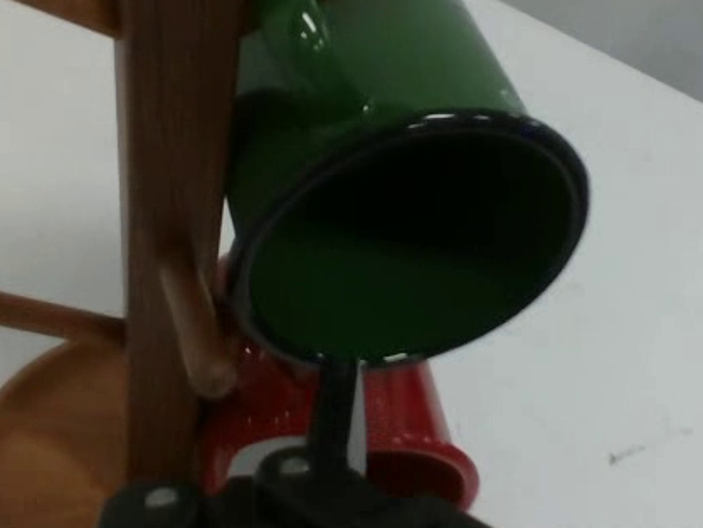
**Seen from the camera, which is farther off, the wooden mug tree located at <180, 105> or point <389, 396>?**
point <389, 396>

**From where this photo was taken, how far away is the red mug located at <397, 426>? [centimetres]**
31.8 centimetres

